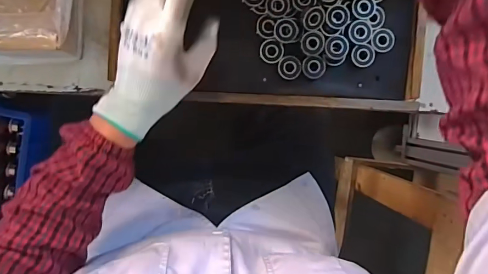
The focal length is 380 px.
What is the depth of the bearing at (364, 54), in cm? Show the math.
Edge pixels: (350, 55), (375, 55)
Physical size ≈ 3.4 cm
Size in the image = 375 - 350 = 25 px
Distance = focal length · physical size / size in the image = 380 · 3.4 / 25 = 51.7 cm
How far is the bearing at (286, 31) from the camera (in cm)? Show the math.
Edge pixels: (285, 18), (285, 44)
Physical size ≈ 3.3 cm
Size in the image = 44 - 18 = 26 px
Distance = focal length · physical size / size in the image = 380 · 3.3 / 26 = 48.2 cm
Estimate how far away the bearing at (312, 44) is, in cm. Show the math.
Edge pixels: (312, 30), (312, 55)
Physical size ≈ 3.3 cm
Size in the image = 55 - 30 = 25 px
Distance = focal length · physical size / size in the image = 380 · 3.3 / 25 = 50.2 cm
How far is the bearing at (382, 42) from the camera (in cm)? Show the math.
Edge pixels: (382, 27), (382, 53)
Physical size ≈ 3.4 cm
Size in the image = 53 - 27 = 26 px
Distance = focal length · physical size / size in the image = 380 · 3.4 / 26 = 49.7 cm
